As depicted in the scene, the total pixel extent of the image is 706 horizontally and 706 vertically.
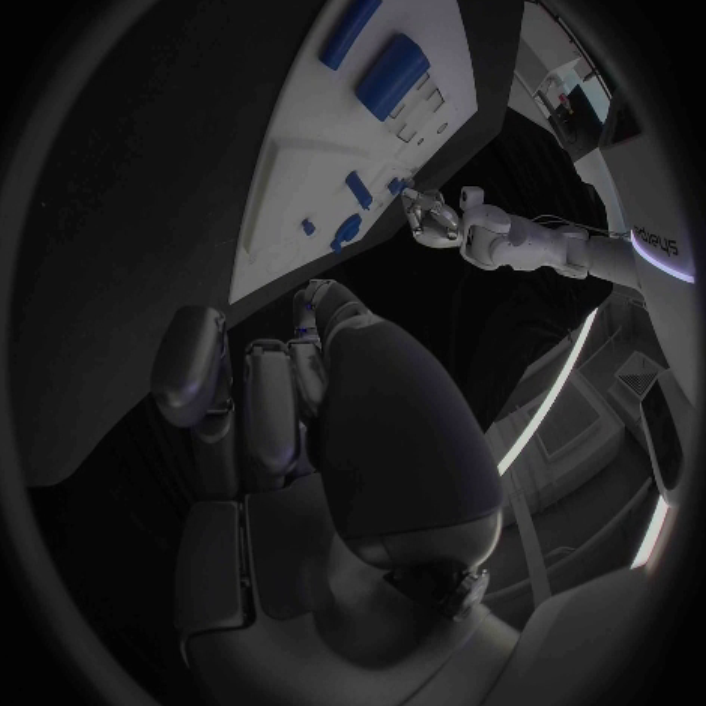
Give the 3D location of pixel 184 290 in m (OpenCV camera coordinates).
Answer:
(-0.185, -0.055, 0.171)

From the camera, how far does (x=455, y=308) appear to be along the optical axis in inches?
38.23

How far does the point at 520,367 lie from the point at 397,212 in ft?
3.614

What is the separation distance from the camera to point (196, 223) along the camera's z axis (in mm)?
126

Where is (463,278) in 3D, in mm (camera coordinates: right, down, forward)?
(577, -309, 937)

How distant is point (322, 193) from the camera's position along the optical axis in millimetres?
198

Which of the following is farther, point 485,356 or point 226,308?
point 485,356

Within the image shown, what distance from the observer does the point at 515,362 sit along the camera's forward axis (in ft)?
3.287

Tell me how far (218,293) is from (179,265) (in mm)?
93

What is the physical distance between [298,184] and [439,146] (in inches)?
12.60

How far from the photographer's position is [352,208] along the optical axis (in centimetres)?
31.5

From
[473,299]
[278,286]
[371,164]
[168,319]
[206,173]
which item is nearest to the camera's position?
[206,173]

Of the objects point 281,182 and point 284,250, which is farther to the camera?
point 284,250

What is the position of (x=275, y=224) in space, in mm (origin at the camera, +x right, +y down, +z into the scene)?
(-81, -108, 186)

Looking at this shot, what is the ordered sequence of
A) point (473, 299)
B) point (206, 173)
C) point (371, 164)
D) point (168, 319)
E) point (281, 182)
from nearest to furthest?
point (206, 173) < point (281, 182) < point (168, 319) < point (371, 164) < point (473, 299)

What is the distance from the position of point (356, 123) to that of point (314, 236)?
17.6cm

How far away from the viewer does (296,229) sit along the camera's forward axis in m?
0.224

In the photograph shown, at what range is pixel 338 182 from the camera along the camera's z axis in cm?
20.0

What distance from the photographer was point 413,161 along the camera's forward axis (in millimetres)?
286

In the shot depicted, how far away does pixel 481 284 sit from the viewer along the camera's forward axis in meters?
0.926

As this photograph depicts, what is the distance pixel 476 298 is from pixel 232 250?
1102 millimetres

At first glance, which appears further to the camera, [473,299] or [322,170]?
[473,299]

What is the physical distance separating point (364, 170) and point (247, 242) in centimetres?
15.8
